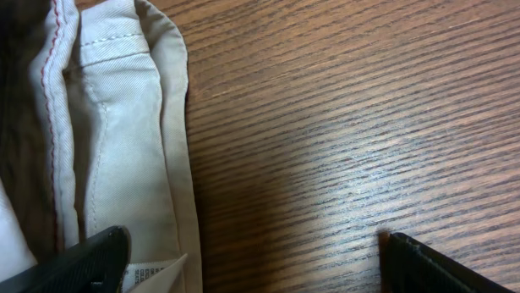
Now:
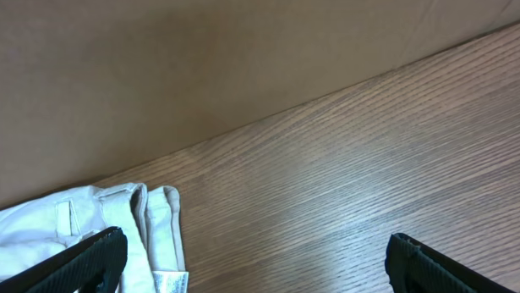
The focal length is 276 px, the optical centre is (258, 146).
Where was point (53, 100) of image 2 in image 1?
out of view
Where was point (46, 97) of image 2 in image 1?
out of view
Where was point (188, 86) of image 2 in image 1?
out of view
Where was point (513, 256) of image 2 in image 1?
out of view
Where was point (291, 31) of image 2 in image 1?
out of view
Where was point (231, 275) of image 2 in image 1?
[339, 285]
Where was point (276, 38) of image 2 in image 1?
out of view
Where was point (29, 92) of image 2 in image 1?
out of view
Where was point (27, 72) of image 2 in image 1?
out of view
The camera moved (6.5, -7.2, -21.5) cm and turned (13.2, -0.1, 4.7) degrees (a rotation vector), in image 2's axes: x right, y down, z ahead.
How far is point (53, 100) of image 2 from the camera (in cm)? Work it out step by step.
Same point in image 1: out of view, so can't triangulate
Depth ≈ 21.2 cm
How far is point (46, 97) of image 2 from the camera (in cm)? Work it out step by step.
Same point in image 1: out of view, so can't triangulate
Depth ≈ 20.7 cm
